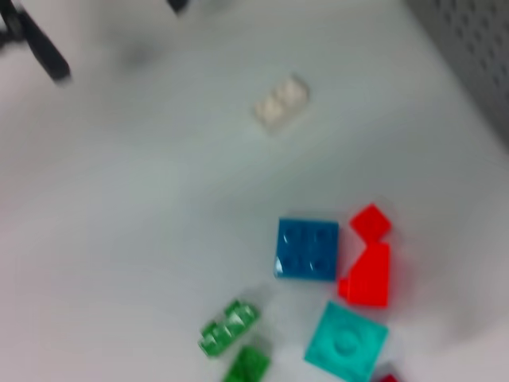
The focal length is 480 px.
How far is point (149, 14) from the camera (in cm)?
30.9
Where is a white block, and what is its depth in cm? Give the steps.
Position in the image: (280, 103)
Opposite edges: (259, 122), (306, 83)
Size in pixels = √((306 - 259)² + (122 - 83)²) = 61 px
Actual size ≈ 3.7 cm
Depth = focal length × actual size / size in pixels = 480 × 3.7 / 61 = 29.1 cm
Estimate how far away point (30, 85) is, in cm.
30.4
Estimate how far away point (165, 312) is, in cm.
25.2
